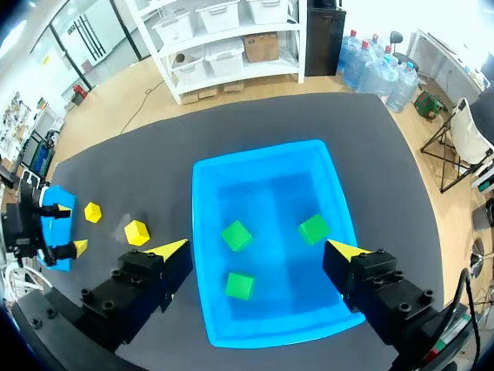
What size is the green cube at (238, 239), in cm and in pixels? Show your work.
Actual size: about 3.3 cm
Opposite edges: (229, 226), (245, 247)
Size in pixels = sqrt((245 - 229)^2 + (247 - 226)^2) = 26 px
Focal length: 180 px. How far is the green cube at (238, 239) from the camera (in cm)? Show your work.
Depth = focal length * actual size / size in pixels = 180 * 3.3 / 26 = 22.8 cm
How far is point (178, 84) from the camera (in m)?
1.310
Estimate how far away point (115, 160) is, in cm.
34.2
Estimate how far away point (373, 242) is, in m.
0.228
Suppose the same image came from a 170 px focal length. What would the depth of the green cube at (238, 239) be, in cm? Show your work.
Depth = focal length * actual size / size in pixels = 170 * 3.3 / 26 = 21.6 cm
